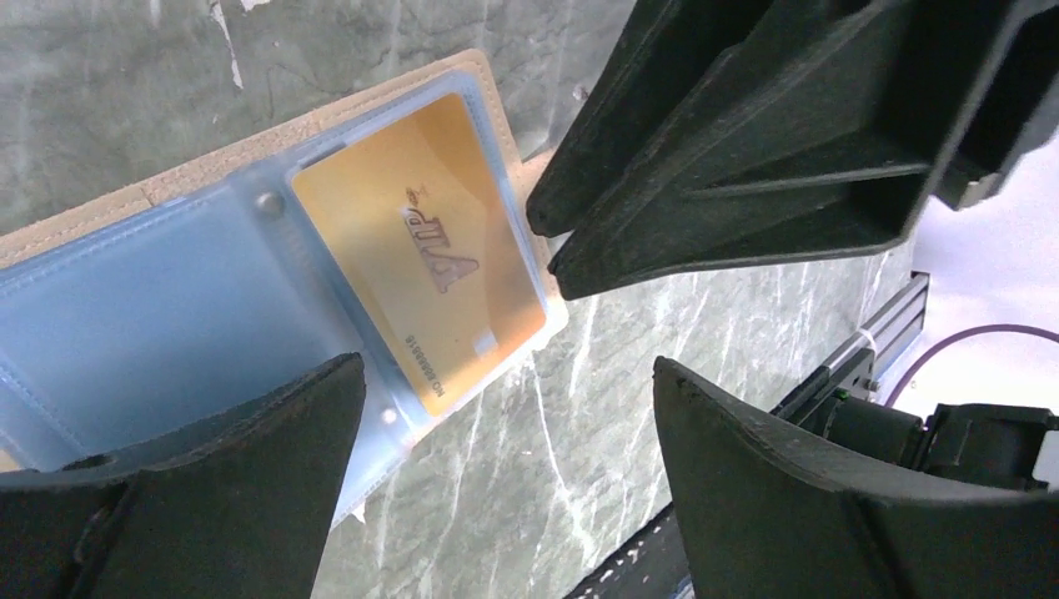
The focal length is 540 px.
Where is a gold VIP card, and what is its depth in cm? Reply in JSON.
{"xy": [398, 196], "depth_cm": 15.1}
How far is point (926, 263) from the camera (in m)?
0.604
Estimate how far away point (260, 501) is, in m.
0.093
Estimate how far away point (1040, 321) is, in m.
0.543
